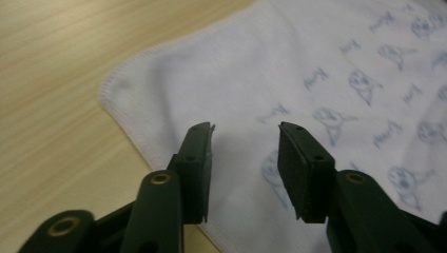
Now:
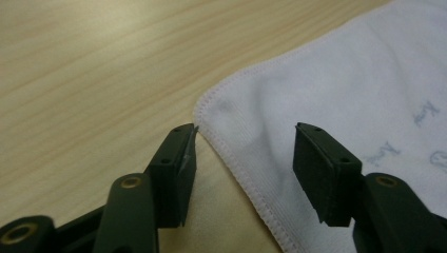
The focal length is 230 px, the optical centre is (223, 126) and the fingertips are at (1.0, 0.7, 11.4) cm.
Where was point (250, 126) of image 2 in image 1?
[150, 100]
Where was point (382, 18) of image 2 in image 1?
out of view
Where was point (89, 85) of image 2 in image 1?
out of view
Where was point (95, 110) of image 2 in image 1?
out of view
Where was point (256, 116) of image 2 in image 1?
[155, 91]
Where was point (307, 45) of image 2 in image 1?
[214, 25]
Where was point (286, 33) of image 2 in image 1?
[194, 15]
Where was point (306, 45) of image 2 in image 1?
[213, 25]
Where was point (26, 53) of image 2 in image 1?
out of view
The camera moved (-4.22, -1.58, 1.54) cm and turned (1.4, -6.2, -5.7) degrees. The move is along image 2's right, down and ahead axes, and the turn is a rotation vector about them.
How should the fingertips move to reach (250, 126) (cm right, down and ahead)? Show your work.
In image 1: (150, 100)
Lens distortion: small
Corrected for the turn = (150, 100) rotated by (-1.4, 6.2, 5.7) degrees = (179, 101)
Parallax in x = 179 - 250 = -71 px
Pixels from centre = 179 - 223 = -44 px
Depth = (focal length * move right - pixels from centre * move ahead) / parallax = (230 * (-4.22) - (-44) * 1.54) / (-71) = (-970.6 - (-67.76)) / (-71) = -902.84 / (-71) = 12.7 cm
Right of the camera = (x - centre x) * depth / focal length = (250 - 223) * 12.7 / 230 = 1.5 cm
Down from the camera = (y - centre y) * depth / focal length = (126 - 126) * 12.7 / 230 = 0.0 cm
From the fingertips = (right, down, depth) - fingertips = (1.5, 0.0, 12.7) - (1.0, 0.7, 11.4) = (0.5, -0.7, 1.3) cm
Between the fingers? no
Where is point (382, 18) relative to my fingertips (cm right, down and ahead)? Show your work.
In image 1: out of view, so can't triangulate
Estimated depth: about 19.5 cm
Right of the camera: about 13.6 cm
Down from the camera: about -9.3 cm
From the fingertips = (right, down, depth) - fingertips = (13.6, -9.3, 19.5) - (1.0, 0.7, 11.4) = (12.6, -10.0, 8.1) cm
Between the fingers? no
